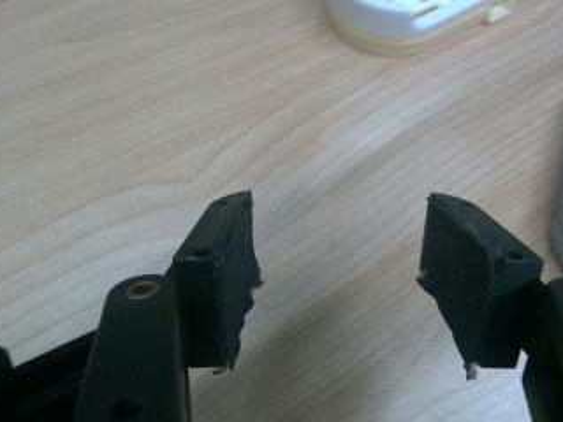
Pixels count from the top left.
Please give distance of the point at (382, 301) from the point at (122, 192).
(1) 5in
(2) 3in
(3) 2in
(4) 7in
1
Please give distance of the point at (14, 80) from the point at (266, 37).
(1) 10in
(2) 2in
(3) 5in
3
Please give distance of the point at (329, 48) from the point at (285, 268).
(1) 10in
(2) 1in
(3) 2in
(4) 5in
4
